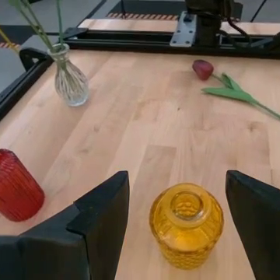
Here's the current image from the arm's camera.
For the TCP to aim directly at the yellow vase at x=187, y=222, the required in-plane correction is 0.019 m right and 0.086 m down.
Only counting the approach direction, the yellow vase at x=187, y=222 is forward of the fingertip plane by 0.087 m.
